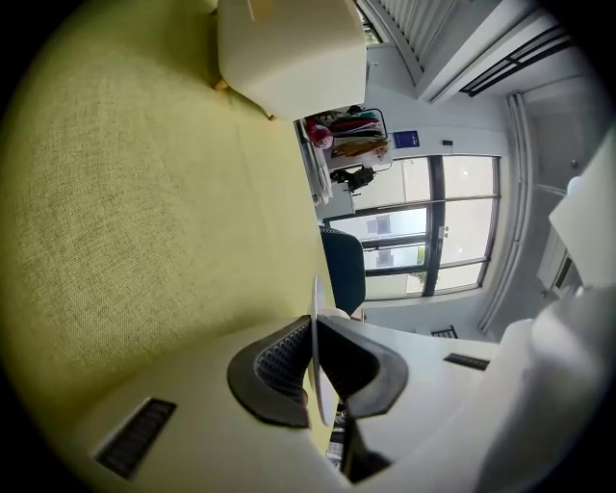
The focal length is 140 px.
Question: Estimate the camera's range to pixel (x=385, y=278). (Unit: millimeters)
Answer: Its depth is about 3491 mm.

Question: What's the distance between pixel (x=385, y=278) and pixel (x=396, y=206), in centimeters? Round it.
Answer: Straight line: 186 cm.

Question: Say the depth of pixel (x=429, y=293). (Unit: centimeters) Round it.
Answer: Looks like 326 cm.

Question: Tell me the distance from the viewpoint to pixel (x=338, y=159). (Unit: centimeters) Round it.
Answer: Roughly 226 cm.

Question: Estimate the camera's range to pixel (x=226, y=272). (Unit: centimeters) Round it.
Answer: Somewhere near 10 cm.

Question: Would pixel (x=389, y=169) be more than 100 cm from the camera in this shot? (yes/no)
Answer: Yes

